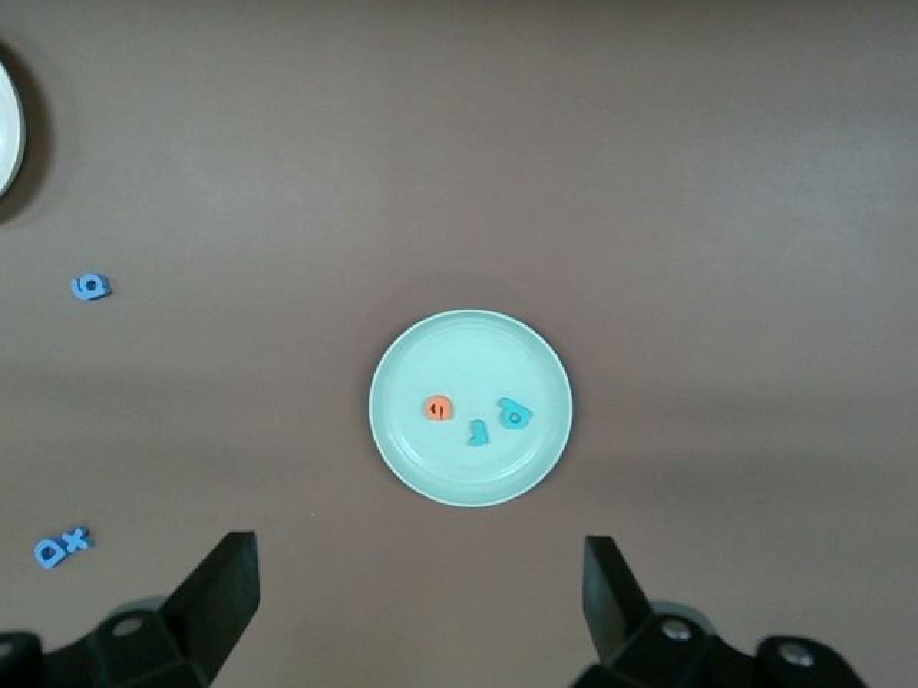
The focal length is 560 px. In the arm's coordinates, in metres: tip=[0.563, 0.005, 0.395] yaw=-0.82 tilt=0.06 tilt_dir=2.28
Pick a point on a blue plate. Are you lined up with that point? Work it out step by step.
Blue plate: pixel (489, 452)
Going straight down, the gripper lands at: (471, 361)
Offset right in the picture ≈ 0.018 m
Offset up in the picture ≈ -0.093 m
Picture right, in the arm's axes = (cos(yaw), sin(yaw)) = (cos(-0.82), sin(-0.82)) = (0.682, -0.731)
Picture up, in the arm's axes = (-sin(yaw), cos(yaw)) = (0.731, 0.682)
Move = offset right × picture right + offset up × picture up = 0.018 × (0.682, -0.731) + (-0.093) × (0.731, 0.682) = (-0.056, -0.077) m
Goal = tip + move = (0.563, 0.005) + (-0.056, -0.077) = (0.507, -0.072) m
Distance to move = √((-0.056)² + (-0.077)²) = 0.095 m
Lined up (within 0.02 m)? 0.095 ≥ 0.02, so no
